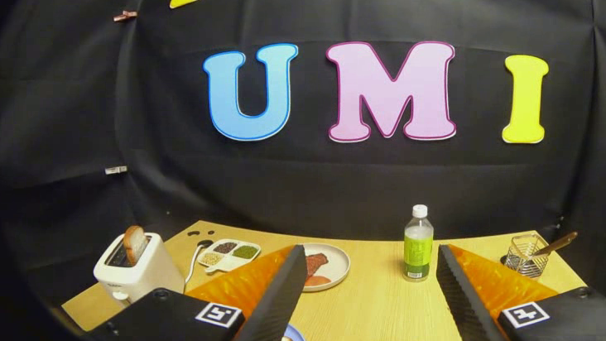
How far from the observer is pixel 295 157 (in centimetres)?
81.5

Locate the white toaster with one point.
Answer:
(140, 270)

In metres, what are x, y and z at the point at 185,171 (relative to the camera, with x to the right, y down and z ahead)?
(-0.460, 0.017, 0.982)

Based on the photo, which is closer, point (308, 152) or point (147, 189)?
point (308, 152)

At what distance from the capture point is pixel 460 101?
25.03 inches

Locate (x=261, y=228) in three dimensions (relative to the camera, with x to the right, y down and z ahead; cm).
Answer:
(-15.5, 23.5, 93.9)

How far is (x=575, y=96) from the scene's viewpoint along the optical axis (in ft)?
1.67

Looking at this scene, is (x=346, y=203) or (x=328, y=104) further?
(x=346, y=203)

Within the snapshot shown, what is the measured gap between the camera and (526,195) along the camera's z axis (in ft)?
2.15

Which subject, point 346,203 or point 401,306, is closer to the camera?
point 401,306

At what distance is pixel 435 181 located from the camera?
0.72m

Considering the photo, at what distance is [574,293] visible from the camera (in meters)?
0.05

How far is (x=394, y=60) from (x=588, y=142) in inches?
30.17

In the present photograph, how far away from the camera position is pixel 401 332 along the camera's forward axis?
1.283ft

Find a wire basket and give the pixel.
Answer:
(526, 253)

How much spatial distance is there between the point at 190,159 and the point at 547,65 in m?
1.27

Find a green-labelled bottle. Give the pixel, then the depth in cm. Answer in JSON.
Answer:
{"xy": [418, 244], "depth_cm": 49.4}

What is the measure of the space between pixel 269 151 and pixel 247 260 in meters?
0.38

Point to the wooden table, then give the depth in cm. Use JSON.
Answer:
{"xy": [371, 313], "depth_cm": 46.2}

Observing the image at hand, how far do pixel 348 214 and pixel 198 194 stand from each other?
0.58m

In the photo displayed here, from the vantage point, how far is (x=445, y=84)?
2.074 ft
